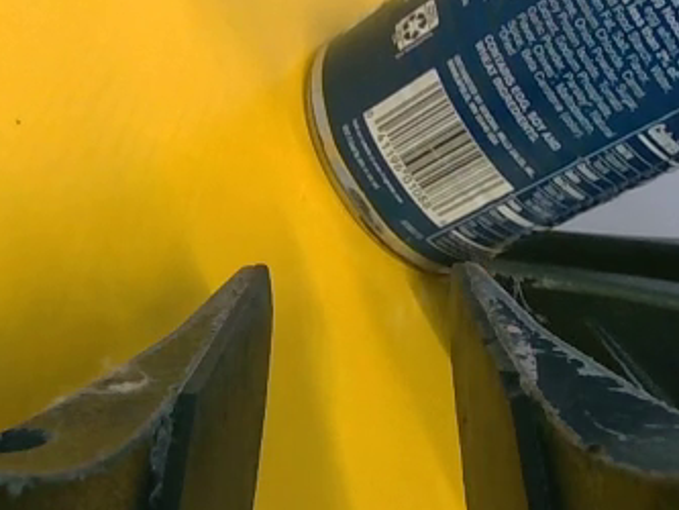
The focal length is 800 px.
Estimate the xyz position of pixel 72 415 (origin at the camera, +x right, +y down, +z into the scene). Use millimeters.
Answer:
(-27, 16, 84)

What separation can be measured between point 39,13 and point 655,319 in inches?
6.21

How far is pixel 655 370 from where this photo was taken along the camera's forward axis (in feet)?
0.645

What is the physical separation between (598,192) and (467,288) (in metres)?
0.077

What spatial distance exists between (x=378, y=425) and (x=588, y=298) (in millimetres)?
61

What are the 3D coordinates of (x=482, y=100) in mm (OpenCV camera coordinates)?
(34, -36, 184)

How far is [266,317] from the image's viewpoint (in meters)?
0.139

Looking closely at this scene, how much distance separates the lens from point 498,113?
0.183 m

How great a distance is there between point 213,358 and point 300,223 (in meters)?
0.108

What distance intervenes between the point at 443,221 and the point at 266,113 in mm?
56

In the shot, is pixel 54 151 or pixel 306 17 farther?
pixel 306 17

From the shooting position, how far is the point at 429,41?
191mm

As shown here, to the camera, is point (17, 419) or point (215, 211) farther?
point (215, 211)

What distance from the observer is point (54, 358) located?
0.465 ft

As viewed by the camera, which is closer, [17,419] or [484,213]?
[17,419]

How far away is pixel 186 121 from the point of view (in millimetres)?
188

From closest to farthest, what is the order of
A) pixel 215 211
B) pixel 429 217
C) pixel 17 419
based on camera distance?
pixel 17 419, pixel 215 211, pixel 429 217

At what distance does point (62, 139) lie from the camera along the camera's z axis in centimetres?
16.0

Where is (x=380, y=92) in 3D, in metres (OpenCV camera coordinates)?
(0.011, -0.042, 0.203)

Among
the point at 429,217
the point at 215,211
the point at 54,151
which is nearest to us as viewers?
the point at 54,151

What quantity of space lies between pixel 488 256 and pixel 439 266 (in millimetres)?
15

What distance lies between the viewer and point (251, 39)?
22.0cm

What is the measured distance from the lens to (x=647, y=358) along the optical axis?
197 mm
